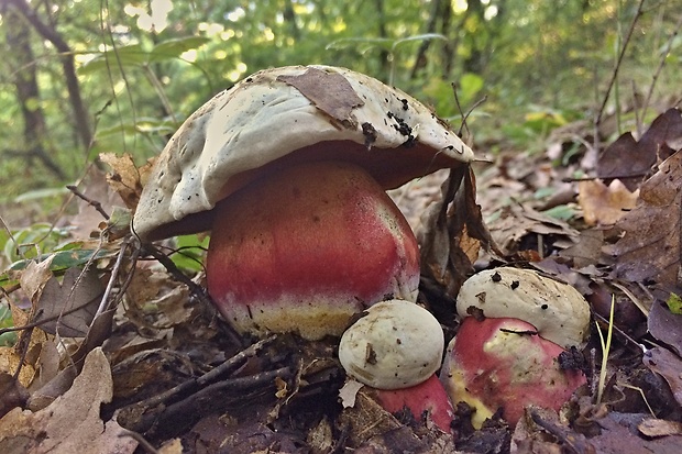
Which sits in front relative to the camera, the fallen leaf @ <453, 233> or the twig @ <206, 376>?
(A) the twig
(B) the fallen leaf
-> A
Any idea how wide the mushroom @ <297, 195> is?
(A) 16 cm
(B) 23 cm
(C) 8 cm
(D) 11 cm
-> A
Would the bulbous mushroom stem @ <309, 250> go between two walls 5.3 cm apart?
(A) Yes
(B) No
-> B
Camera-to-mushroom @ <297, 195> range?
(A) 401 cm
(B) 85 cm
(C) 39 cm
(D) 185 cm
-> C
